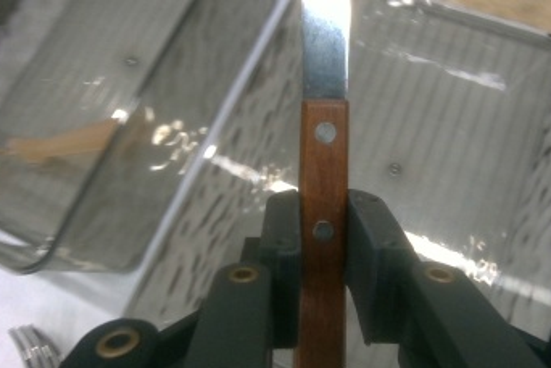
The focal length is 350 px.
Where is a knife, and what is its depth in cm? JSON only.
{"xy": [318, 351], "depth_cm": 8.8}
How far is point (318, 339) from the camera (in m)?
0.088
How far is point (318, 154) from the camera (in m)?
0.084
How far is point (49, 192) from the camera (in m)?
0.225
